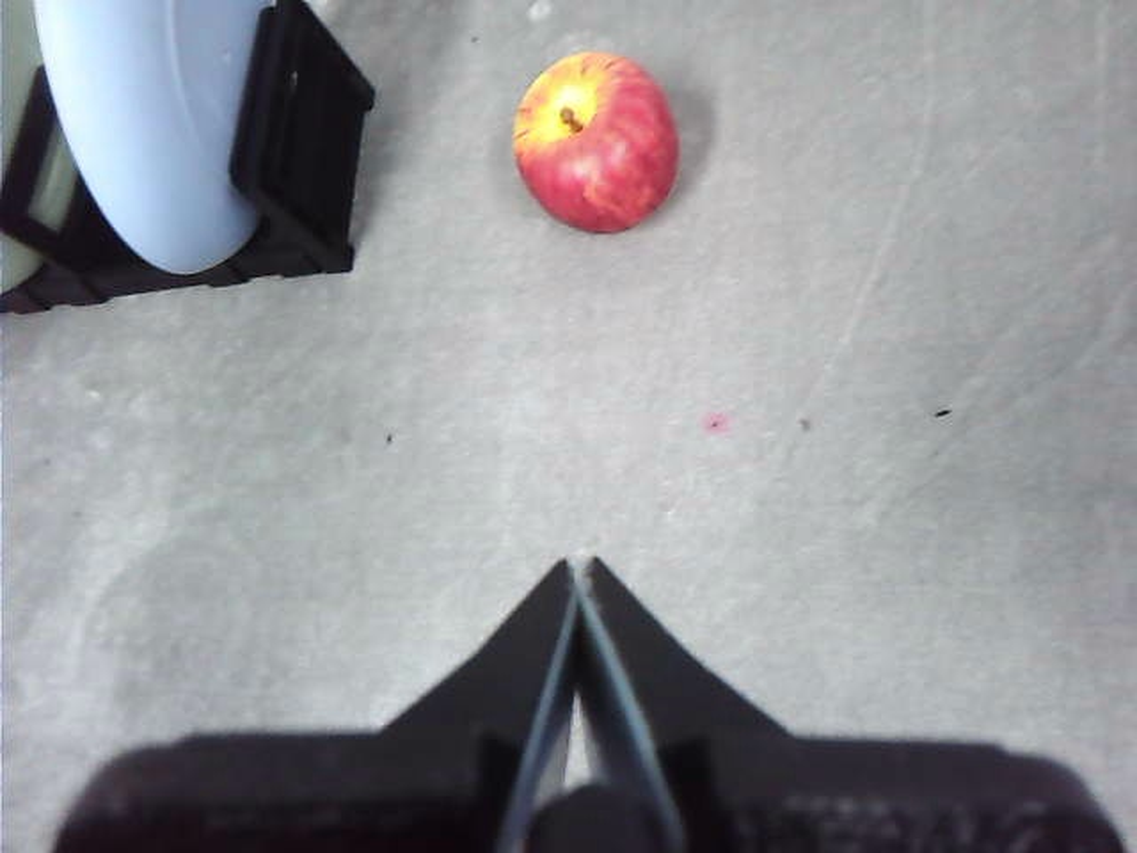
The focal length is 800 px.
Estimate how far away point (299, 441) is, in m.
0.414
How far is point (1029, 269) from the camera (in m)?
0.332
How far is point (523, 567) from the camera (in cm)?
35.8
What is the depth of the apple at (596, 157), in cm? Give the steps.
True size ≈ 7.6 cm
Edge pixels: (596, 52), (596, 230)
Size in the image = 230 − 52 = 178 px
Depth = focal length × true size ÷ size in the image = 800 × 7.6 ÷ 178 = 34.2 cm
